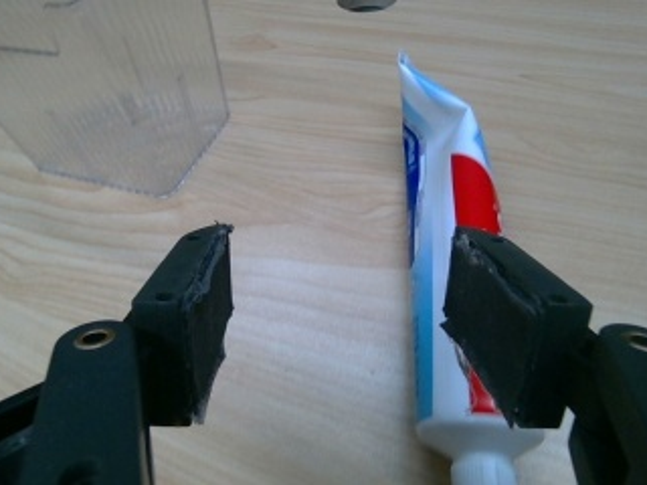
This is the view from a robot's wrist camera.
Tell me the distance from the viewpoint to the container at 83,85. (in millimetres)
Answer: 181 mm
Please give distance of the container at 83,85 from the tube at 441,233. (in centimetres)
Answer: 16.1 cm
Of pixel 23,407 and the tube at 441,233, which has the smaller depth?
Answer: pixel 23,407
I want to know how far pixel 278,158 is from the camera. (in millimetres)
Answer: 251 mm
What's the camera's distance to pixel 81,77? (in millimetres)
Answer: 178 mm
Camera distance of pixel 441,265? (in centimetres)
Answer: 16.3 cm
